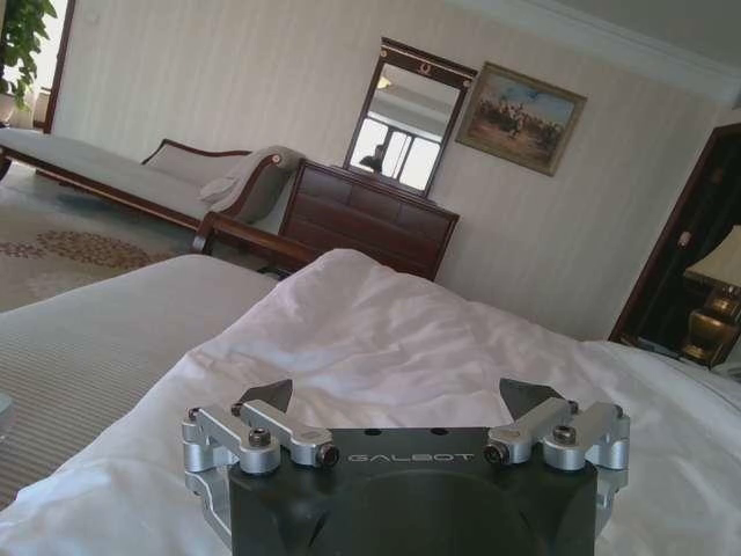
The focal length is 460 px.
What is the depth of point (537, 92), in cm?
338.5
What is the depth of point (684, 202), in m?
3.343
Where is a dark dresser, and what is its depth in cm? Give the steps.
Location: (338, 207)
Edge pixels: (289, 198), (448, 240)
Apparent size = √((448 − 289)² + (240 − 198)²) = 164 px
Real size ≈ 114.0 cm
Depth = focal length × real size / apparent size = 460 × 114.0 / 164 = 319.8 cm
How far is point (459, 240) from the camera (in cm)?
364.2
